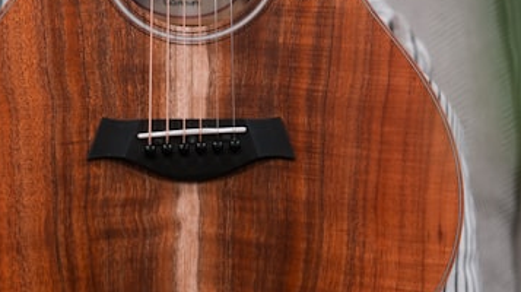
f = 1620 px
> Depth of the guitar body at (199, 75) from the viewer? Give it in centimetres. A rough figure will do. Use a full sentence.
In this image, the depth of the guitar body at (199, 75) is roughly 109 centimetres.
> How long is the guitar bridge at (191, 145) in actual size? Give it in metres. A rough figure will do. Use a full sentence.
The estimated length of the guitar bridge at (191, 145) is 0.14 metres.
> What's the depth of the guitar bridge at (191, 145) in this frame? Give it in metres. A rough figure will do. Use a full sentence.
The guitar bridge at (191, 145) lies at roughly 1.08 metres from the camera.
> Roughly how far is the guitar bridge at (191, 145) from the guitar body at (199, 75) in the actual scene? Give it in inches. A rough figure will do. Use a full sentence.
In the real scene, the guitar bridge at (191, 145) and the guitar body at (199, 75) are separated by 2 inches, point to point.
